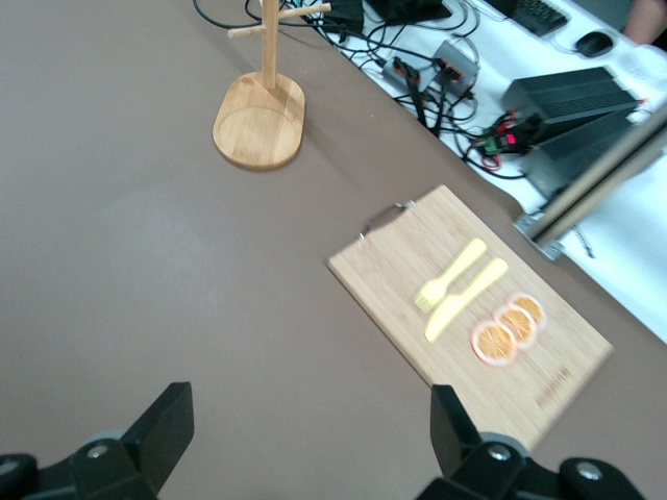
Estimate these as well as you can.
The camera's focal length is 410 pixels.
the cutting board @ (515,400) horizontal side vs hand: Right.
camera-to-cutting board distance: 49 centimeters.
